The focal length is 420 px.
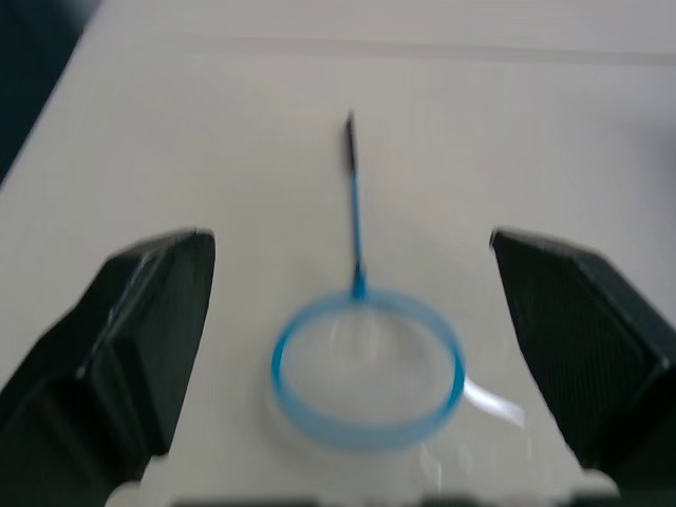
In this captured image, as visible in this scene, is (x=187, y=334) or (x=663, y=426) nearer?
(x=663, y=426)

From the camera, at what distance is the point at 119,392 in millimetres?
60

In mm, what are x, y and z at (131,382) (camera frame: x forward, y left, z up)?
(62, 31, -19)

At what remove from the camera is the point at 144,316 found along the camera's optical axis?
62 millimetres

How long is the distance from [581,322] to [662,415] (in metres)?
0.02

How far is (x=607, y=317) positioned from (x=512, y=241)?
3.0cm

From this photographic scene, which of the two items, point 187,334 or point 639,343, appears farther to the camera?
point 187,334

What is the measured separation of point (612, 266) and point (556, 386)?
24 millimetres

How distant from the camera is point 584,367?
6.8 cm

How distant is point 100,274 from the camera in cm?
6.6

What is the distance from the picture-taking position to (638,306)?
0.06 m

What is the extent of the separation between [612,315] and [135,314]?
72mm

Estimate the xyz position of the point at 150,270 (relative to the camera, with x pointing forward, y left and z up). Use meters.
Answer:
(0.067, 0.031, -0.003)

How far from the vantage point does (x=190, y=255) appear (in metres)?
0.08

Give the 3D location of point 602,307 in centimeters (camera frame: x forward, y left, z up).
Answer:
(6.3, -4.1, -0.8)

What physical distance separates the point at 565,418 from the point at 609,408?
0.41 inches

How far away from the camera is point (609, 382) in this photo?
0.06 m

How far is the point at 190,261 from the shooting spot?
82 mm

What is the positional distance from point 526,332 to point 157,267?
7.2 centimetres

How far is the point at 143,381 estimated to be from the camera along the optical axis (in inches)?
2.46
